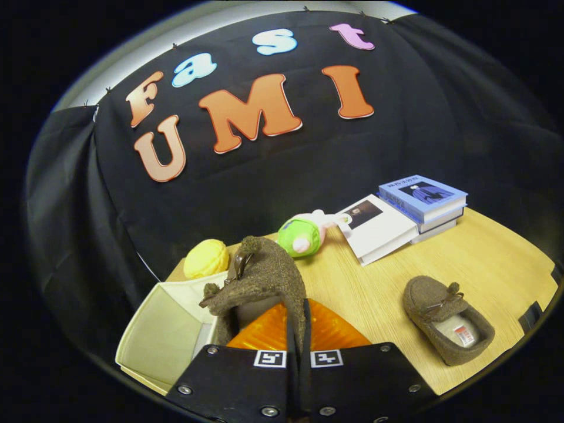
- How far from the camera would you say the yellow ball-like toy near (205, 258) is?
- I'd say 51.1 centimetres.
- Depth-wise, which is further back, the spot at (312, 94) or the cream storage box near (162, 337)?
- the spot at (312, 94)
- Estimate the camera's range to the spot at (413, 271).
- It's about 30.8 centimetres away.
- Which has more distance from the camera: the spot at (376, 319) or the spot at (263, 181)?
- That would be the spot at (263, 181).
